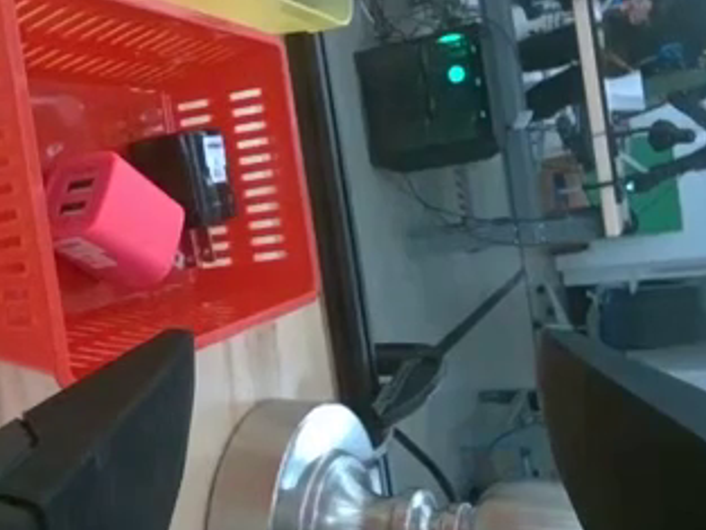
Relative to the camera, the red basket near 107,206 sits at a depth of 231 millimeters.
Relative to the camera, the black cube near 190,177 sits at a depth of 281 millimeters.
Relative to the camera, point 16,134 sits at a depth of 179 millimeters.
